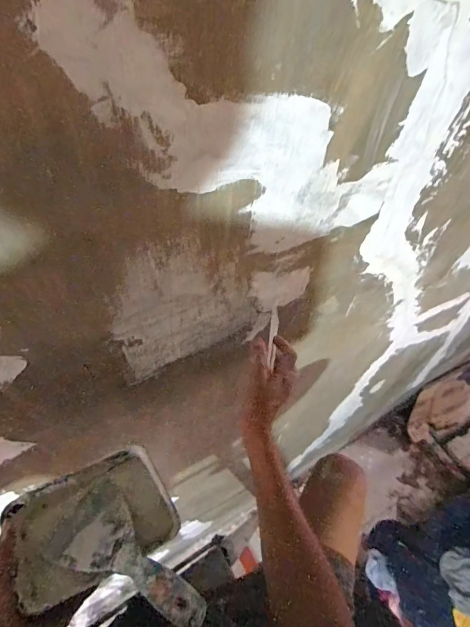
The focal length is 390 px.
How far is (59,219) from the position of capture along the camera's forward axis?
0.975 ft

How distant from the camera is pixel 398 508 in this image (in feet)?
7.595

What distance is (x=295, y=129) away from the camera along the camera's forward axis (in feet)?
1.112

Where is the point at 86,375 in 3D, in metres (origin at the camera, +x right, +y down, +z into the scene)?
(-0.180, 0.076, 0.480)

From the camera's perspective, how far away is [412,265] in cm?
72.5

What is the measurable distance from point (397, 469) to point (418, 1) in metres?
2.593

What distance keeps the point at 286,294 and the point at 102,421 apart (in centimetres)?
34.3

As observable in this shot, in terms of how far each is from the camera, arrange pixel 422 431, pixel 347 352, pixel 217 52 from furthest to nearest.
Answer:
1. pixel 422 431
2. pixel 347 352
3. pixel 217 52

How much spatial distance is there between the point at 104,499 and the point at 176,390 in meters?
0.198

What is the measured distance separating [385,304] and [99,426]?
1.981 ft

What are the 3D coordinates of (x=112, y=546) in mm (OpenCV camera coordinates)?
(-132, 251, 427)

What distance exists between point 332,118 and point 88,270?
0.853ft

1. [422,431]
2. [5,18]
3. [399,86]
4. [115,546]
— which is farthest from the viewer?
[422,431]

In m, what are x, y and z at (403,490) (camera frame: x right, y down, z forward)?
(1.024, 1.073, 2.365)

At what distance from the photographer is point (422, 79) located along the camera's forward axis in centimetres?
36.2

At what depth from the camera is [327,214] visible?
460mm

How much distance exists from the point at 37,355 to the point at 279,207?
0.979 ft

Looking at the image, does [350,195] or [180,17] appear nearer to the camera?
[180,17]

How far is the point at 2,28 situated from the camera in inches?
7.75

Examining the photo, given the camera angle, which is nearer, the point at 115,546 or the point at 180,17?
the point at 180,17

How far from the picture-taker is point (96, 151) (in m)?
0.269

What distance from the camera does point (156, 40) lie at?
0.235 m

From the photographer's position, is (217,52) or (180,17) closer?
(180,17)
